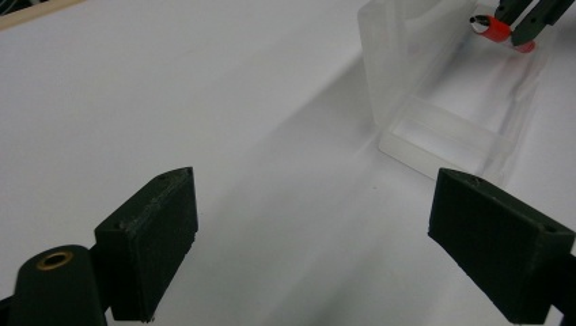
The straight-line distance between the box at <436, 102> and the surface at <105, 101> is 10.2in.
Relative to the camera, the box at <436, 102> sits at a depth of 9.2in.
Measured from the camera, the closer of the surface at <469, 163> and the surface at <347, 227> is the surface at <347, 227>.
